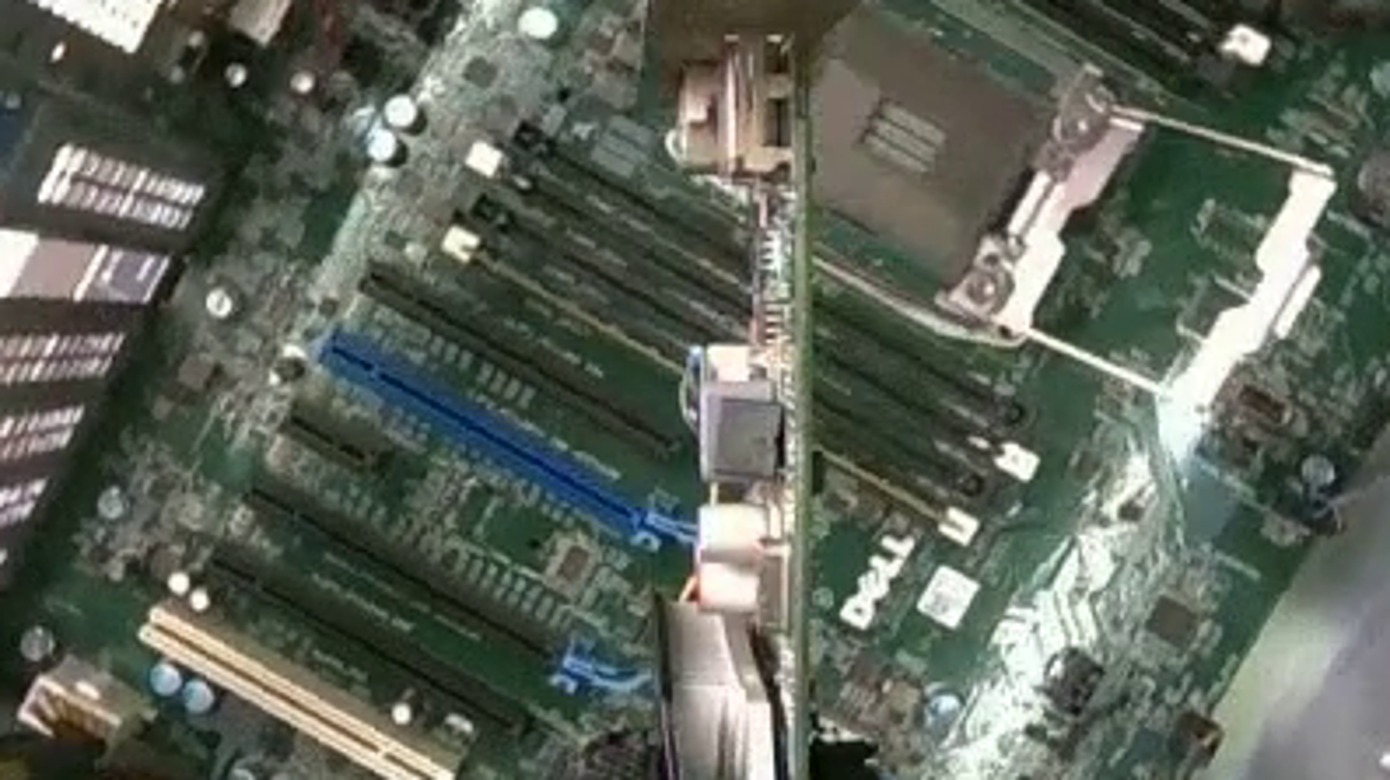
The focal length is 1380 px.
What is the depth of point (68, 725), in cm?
31.8
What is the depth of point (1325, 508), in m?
0.334
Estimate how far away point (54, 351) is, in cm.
30.2
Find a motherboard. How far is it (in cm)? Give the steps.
Pixel: (1139, 236)
Opposite edges: (230, 79), (1254, 636)
Span in pixels = √((1254 − 230)² + (636 − 79)²) = 1166 px
True span ≈ 29.6 cm
Distance = focal length × true span ÷ span in pixels = 1380 × 29.6 ÷ 1166 = 35.0 cm
